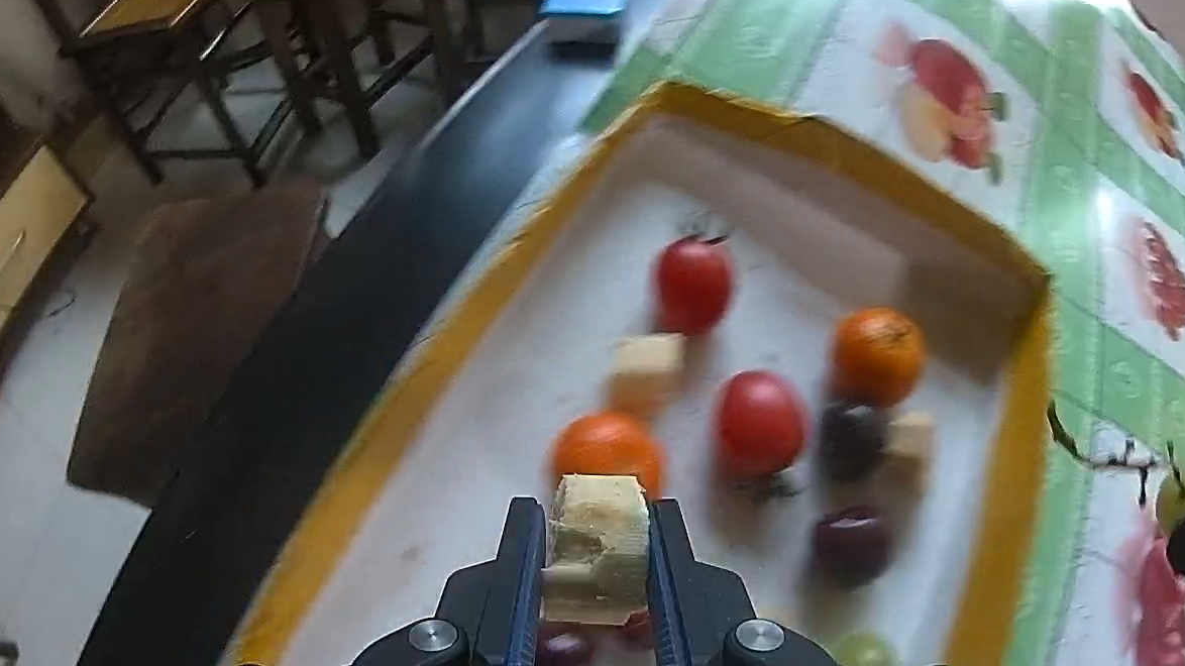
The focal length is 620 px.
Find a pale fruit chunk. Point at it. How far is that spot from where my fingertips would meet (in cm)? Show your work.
Where the fingertips would meet: at (589, 534), depth ≈ 13.1 cm
Pale fruit chunk: at (595, 580), depth ≈ 10.8 cm
Forward = object depth − fingertip depth = 10.8 − 13.1 = -2.3 cm
Right of the fingertips ≈ 0.1 cm
Down from the fingertips ≈ 0.3 cm
Total distance = √(forward² + right² + down²) = √((-2.3)² + 0.1² + 0.3²) = 2.3 cm
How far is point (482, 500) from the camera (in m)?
0.20
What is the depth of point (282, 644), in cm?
15.8
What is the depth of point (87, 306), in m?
1.10
